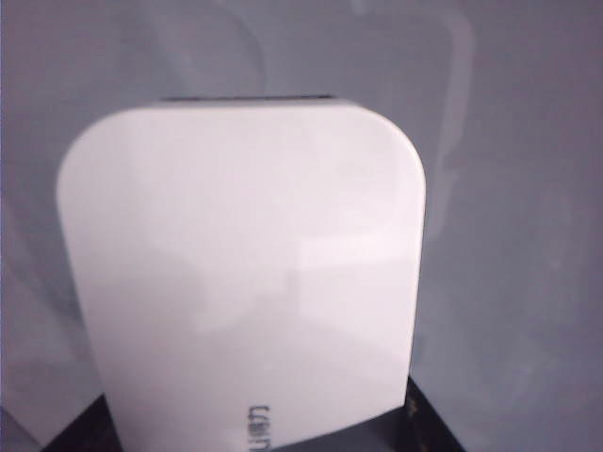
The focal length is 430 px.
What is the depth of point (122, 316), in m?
0.078
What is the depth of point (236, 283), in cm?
7.8
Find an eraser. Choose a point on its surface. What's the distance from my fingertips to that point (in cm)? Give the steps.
Where the fingertips would meet: at (266, 391), depth ≈ 9.6 cm
Eraser: at (246, 255), depth ≈ 7.6 cm
Forward = object depth - fingertip depth = 7.6 - 9.6 = -2.0 cm
Right of the fingertips ≈ -0.2 cm
Down from the fingertips ≈ -3.2 cm
Total distance = √(forward² + right² + down²) = √((-2.0)² + (-0.2)² + (-3.2)²) = 3.8 cm
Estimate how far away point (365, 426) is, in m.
0.090
